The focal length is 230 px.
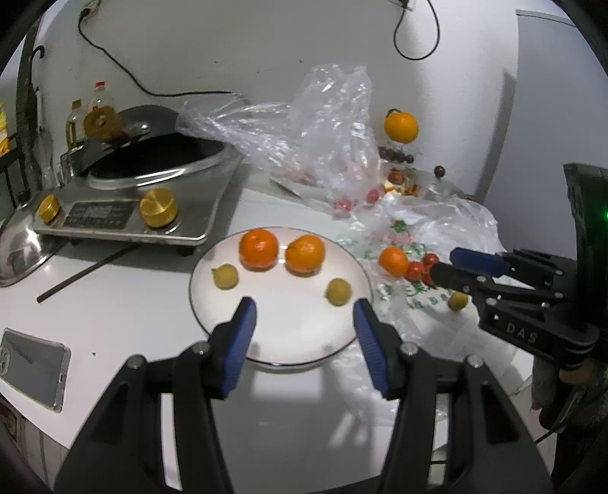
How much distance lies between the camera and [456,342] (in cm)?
20.7

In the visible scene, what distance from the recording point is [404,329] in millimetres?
219

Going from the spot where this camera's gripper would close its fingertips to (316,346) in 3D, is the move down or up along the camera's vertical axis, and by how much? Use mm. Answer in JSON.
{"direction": "down", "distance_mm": 53}

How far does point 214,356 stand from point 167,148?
1.194 feet

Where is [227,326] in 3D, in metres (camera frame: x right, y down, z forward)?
(-0.032, 0.034, 0.091)

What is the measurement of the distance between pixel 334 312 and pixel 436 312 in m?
0.136

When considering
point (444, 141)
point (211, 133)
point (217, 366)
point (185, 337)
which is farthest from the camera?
point (444, 141)

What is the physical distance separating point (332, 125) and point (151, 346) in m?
0.381

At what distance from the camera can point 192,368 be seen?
0.207ft

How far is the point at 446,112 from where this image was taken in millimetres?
602

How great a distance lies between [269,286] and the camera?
24.4 centimetres

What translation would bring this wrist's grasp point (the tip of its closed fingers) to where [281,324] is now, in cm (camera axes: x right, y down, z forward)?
(-2.0, 3.9, 7.7)

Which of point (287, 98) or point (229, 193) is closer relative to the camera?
point (229, 193)

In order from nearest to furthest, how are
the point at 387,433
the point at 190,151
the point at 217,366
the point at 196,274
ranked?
the point at 217,366 → the point at 387,433 → the point at 196,274 → the point at 190,151

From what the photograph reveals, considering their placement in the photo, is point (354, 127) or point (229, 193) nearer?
point (354, 127)

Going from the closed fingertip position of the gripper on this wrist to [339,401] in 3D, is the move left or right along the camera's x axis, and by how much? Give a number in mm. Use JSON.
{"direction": "right", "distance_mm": 30}

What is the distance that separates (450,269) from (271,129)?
398 millimetres

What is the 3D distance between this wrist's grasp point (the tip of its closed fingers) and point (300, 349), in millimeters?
79

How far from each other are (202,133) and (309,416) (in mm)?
434

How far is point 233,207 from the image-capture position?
382 millimetres

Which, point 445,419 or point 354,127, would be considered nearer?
point 445,419

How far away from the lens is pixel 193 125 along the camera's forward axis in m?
0.345

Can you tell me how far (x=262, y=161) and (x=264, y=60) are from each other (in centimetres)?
34.7

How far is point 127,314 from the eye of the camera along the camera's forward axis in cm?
18.6

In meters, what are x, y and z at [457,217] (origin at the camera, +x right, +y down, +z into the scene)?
(0.247, -0.045, 0.311)

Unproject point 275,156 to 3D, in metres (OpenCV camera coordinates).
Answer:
(-0.048, -0.157, 0.390)

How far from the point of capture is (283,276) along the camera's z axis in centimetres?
25.7
